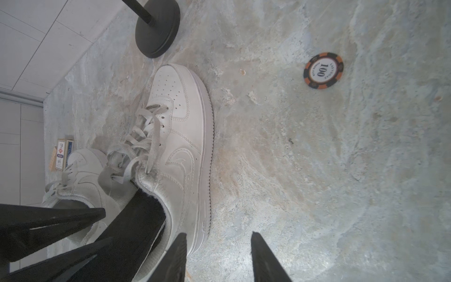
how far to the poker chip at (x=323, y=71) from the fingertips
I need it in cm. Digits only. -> 21.4
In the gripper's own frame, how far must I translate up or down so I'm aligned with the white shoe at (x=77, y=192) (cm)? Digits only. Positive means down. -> 10.4
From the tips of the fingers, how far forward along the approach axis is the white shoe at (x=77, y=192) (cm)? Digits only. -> 15.9
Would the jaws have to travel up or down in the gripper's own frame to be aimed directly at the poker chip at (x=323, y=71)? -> up
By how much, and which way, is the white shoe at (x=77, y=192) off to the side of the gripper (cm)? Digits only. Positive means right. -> -25.6
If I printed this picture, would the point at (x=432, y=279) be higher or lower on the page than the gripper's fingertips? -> lower
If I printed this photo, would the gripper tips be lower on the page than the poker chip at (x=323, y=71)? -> yes
